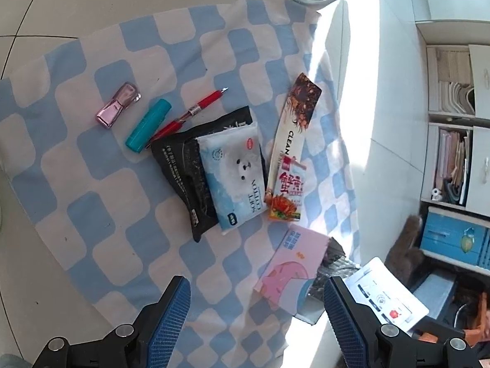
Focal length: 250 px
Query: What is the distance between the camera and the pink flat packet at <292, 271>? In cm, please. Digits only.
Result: 42.2
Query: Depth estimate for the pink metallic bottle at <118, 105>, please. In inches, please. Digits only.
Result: 9.0
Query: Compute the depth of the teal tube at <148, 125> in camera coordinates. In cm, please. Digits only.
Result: 25.9
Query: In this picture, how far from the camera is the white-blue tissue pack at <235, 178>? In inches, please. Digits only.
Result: 13.4
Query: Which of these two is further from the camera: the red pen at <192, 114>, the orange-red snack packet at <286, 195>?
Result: orange-red snack packet
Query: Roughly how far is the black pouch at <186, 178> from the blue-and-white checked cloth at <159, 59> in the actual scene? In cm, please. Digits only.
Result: 16.0
